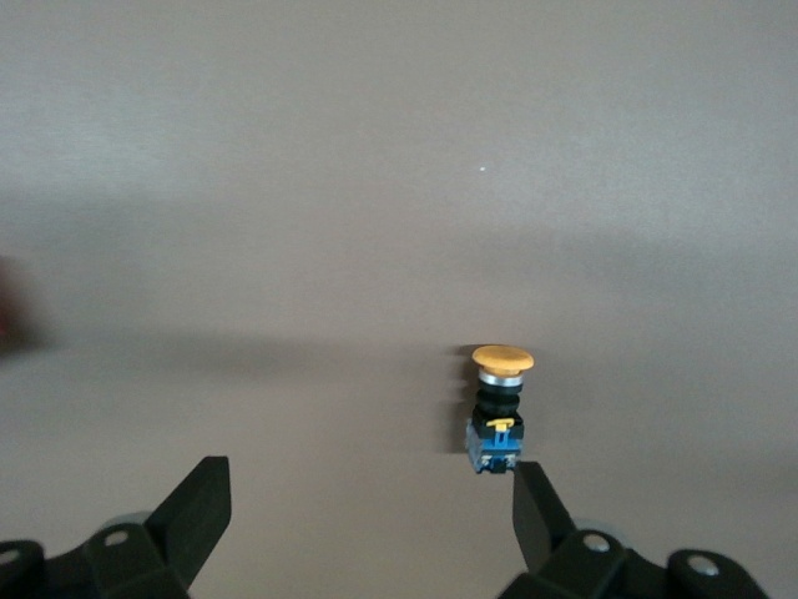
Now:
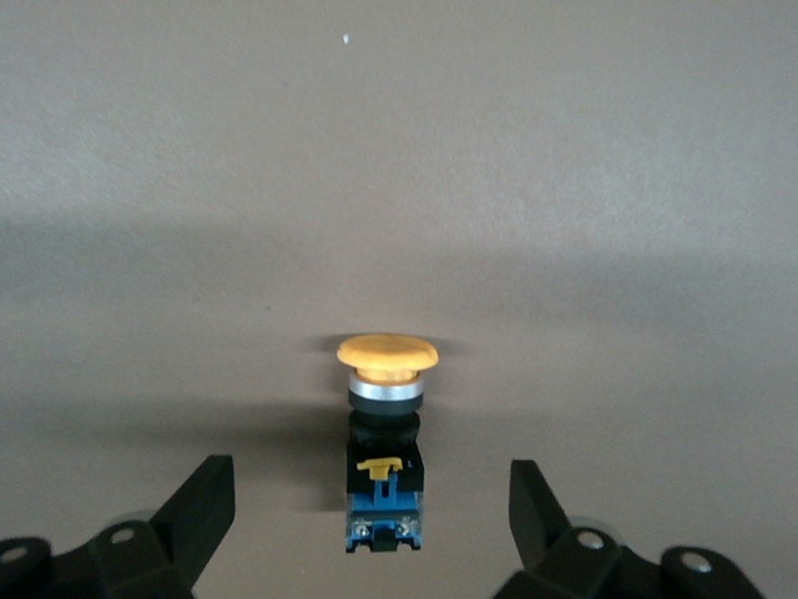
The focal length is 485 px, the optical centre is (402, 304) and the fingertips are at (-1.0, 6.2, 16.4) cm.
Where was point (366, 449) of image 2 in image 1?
[489, 414]
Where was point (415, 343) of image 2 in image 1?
[521, 353]
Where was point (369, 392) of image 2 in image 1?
[492, 380]
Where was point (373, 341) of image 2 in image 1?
[495, 350]
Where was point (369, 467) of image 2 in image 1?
[495, 423]
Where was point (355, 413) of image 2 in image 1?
[481, 392]
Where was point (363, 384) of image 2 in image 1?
[488, 376]
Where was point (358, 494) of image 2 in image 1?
[486, 439]
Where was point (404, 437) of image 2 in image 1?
[512, 407]
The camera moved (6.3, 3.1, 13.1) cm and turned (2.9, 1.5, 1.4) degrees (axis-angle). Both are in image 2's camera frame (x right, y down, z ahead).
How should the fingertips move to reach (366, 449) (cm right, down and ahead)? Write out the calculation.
Match in image 1: (489, 414)
Lens distortion: small
Corrected for the turn = (489, 414) rotated by (-2.9, -1.5, -1.4) degrees = (480, 438)
Disparity in x = 480 - 366 = 114 px
Pixels from centre = 480 - 402 = 78 px
Depth = (focal length * move right - pixels from centre * move ahead) / disparity = (485 * 6.3 - 78 * 13.1) / 114 = (3055.5 - 1021.8) / 114 = 2033.7 / 114 = 17.8 cm
Right of the camera = (x - centre x) * depth / focal length = (366 - 402) * 17.8 / 485 = -1.3 cm
Down from the camera = (y - centre y) * depth / focal length = (449 - 304) * 17.8 / 485 = 5.3 cm
Offset = (right, down, depth) - fingertips = (-1.3, 5.3, 17.8) - (-1.0, 6.2, 16.4) = (-0.3, -0.9, 1.4) cm
Is that point where the fingertips would close? no
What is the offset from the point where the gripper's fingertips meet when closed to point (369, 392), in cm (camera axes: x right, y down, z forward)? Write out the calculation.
Match in image 1: (492, 380)
Lens distortion: small
Corrected for the turn = (492, 380) rotated by (-2.9, -1.5, -1.4) degrees = (482, 403)
Disparity in x = 482 - 369 = 113 px
Pixels from centre = 482 - 402 = 80 px
Depth = (focal length * move right - pixels from centre * move ahead) / disparity = (485 * 6.3 - 80 * 13.1) / 113 = (3055.5 - 1048) / 113 = 2007.5 / 113 = 17.8 cm
Right of the camera = (x - centre x) * depth / focal length = (369 - 402) * 17.8 / 485 = -1.2 cm
Down from the camera = (y - centre y) * depth / focal length = (392 - 304) * 17.8 / 485 = 3.2 cm
Offset = (right, down, depth) - fingertips = (-1.2, 3.2, 17.8) - (-1.0, 6.2, 16.4) = (-0.2, -3.0, 1.4) cm
Is that point where the fingertips would close? no
